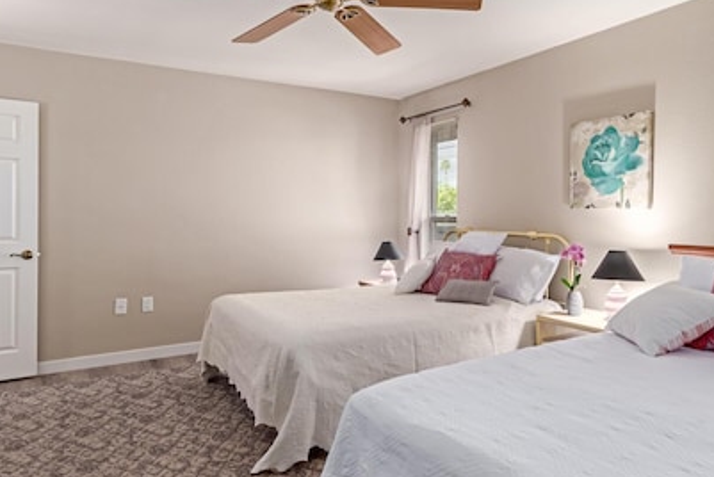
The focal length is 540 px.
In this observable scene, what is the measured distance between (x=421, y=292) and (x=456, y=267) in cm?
34

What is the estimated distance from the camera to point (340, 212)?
18.4 ft

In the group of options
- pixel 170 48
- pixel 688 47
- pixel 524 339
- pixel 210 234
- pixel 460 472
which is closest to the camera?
pixel 460 472

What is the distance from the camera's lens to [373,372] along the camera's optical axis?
293 centimetres

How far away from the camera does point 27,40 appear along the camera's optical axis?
13.5 ft

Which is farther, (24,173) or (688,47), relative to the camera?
(24,173)

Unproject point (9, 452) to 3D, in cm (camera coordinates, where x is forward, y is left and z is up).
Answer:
(305, 177, -110)

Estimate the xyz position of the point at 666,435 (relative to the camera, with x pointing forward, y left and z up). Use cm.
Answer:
(136, -81, -51)

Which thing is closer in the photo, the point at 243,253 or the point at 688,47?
the point at 688,47

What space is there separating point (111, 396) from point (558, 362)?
10.1 feet

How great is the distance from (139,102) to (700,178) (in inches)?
167

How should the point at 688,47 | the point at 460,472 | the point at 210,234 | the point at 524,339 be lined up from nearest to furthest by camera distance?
the point at 460,472, the point at 688,47, the point at 524,339, the point at 210,234

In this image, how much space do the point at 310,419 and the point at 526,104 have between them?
2.86m

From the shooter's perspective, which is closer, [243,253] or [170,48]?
[170,48]

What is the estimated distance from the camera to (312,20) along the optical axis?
3.49 metres

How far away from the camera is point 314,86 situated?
210 inches

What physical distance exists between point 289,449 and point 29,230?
9.33 ft

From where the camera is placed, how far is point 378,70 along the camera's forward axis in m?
4.68

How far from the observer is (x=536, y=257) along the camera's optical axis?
3667 millimetres

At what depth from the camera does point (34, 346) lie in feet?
14.2

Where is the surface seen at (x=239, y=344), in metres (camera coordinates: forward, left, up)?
(3.34, 0.68, -0.62)

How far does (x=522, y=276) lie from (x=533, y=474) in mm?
2552

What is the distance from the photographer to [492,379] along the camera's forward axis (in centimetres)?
186
